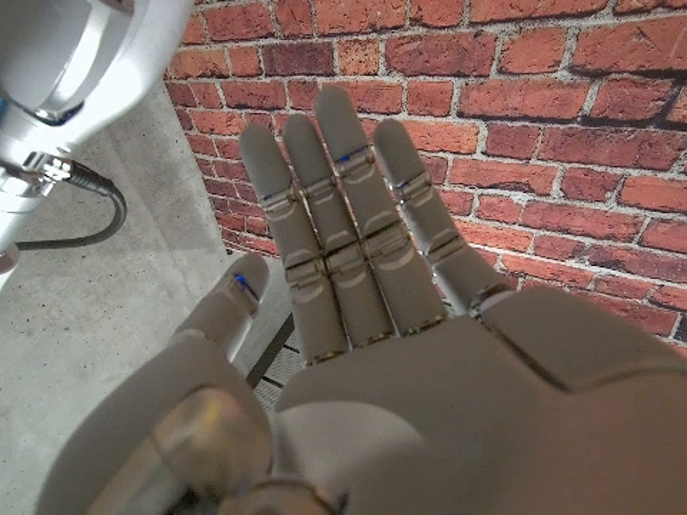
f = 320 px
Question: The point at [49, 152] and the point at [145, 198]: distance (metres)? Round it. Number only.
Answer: 0.94

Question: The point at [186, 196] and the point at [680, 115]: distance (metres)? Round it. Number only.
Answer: 1.20

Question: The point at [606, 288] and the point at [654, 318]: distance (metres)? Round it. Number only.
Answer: 0.11

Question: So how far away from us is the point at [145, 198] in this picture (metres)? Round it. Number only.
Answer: 0.98

